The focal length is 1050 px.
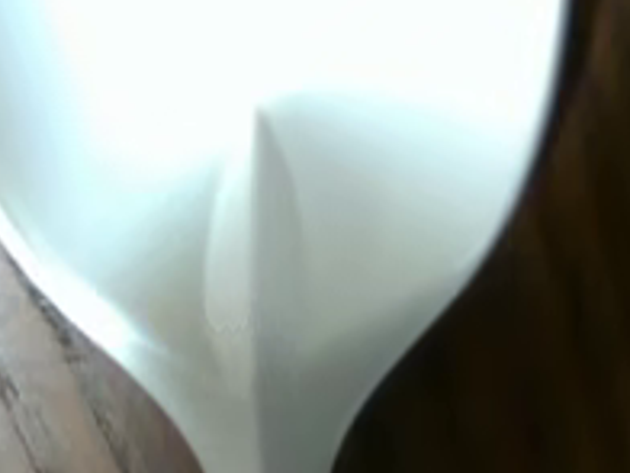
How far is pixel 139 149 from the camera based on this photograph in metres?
0.069

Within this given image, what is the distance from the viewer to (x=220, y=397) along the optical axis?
2.88 inches

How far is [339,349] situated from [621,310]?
0.023 m

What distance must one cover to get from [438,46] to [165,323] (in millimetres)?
26

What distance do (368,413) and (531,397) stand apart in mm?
13

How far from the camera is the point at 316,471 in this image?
0.250 feet

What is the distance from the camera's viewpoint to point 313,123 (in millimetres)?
68

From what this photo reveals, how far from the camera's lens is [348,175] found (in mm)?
69

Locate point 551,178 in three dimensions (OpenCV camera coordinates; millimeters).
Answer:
(17, -4, 76)

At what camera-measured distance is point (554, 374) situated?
0.265 ft

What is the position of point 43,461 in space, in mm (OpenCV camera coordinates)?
(-22, 18, 83)

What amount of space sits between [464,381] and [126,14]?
37 millimetres

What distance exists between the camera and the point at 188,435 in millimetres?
74

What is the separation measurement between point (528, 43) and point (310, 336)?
0.024m

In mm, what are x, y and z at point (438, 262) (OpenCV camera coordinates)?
(8, 2, 70)

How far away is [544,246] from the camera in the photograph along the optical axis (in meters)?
0.077

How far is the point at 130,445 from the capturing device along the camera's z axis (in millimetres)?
82
